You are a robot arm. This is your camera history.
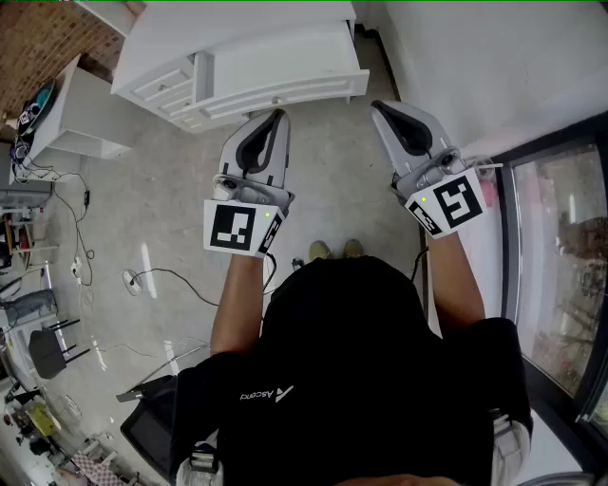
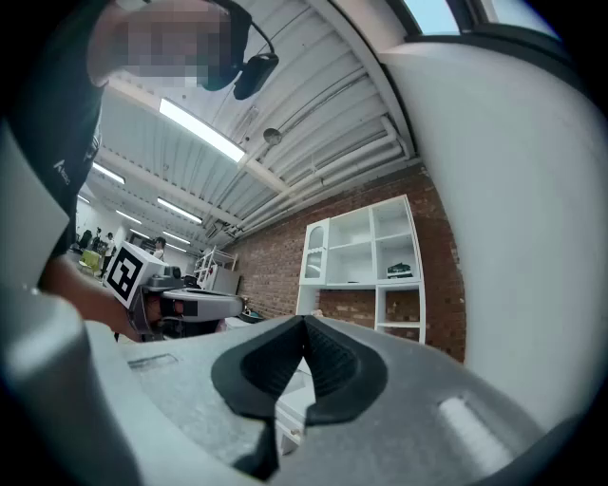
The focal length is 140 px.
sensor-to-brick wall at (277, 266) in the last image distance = 2.4m
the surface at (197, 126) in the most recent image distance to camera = 1.2m
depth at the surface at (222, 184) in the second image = 2.7m
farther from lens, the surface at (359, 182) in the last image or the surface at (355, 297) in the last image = the surface at (359, 182) in the last image
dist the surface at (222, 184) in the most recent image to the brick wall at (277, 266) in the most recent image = 2.1m
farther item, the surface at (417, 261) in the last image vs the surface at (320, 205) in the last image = the surface at (320, 205) in the last image
